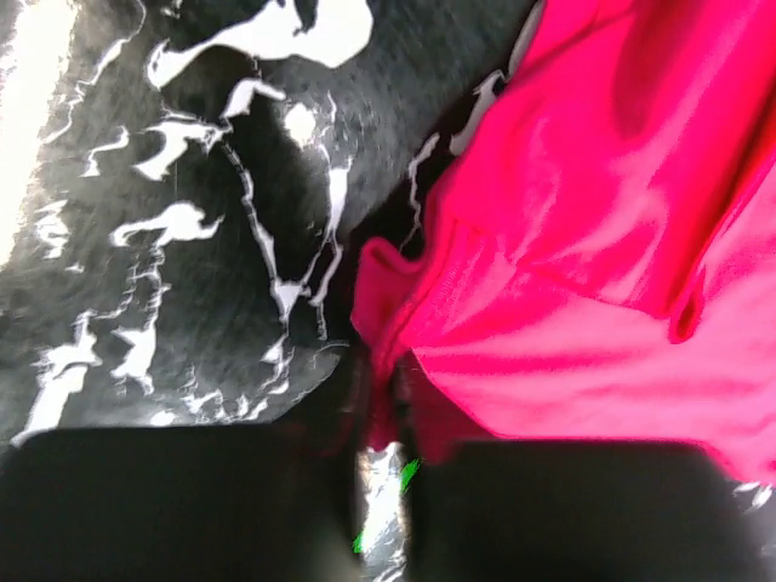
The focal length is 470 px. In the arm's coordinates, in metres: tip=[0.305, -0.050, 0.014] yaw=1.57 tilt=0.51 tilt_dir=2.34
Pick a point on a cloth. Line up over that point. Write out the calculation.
Cloth: pixel (588, 294)
Going straight down, the gripper lands at: (377, 346)
Error right in the image ~ 0.071 m
Error up in the image ~ 0.013 m
Image right, in the arm's axes = (cos(yaw), sin(yaw)) = (cos(1.57), sin(1.57)) = (0.001, 1.000)
Image up, in the arm's axes = (-sin(yaw), cos(yaw)) = (-1.000, 0.001)
Move = error right * image right + error up * image up = 0.071 * (0.001, 1.000) + 0.013 * (-1.000, 0.001) = (-0.013, 0.071) m
Goal = tip + move = (0.305, -0.050) + (-0.013, 0.071) = (0.292, 0.021) m
Length of the move = sqrt((-0.013)**2 + 0.071**2) = 0.072 m
Lined up before moving (within 0.02 m)? 0.072 >= 0.02, so no
